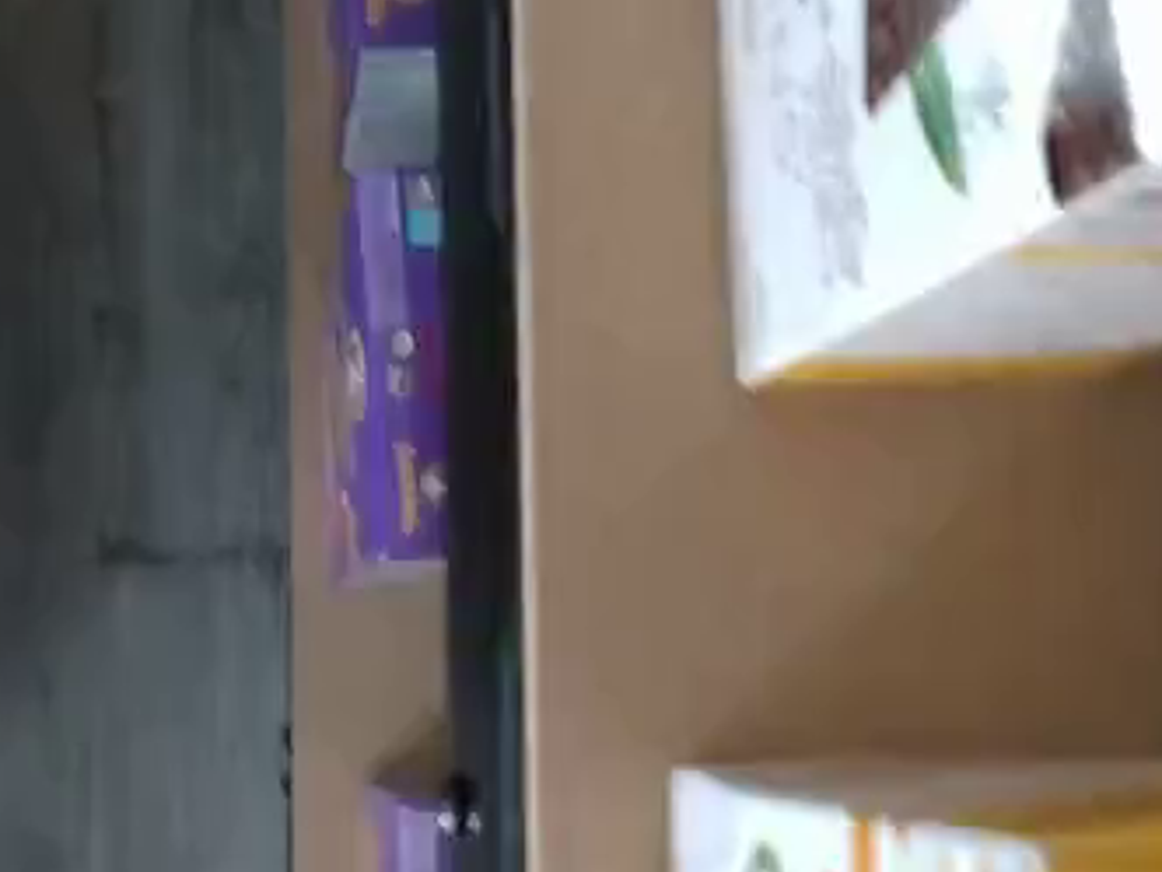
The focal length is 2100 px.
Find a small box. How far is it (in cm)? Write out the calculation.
Position in the image: (390, 355)
Edges: (390, 173), (390, 576)
Apparent span = 576 - 173 = 403 px
Actual span ≈ 14.1 cm
Distance = focal length × actual span / apparent span = 2100 × 14.1 / 403 = 73.5 cm
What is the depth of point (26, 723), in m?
0.94
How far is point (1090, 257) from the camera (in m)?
0.20
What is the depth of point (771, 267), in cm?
26.8
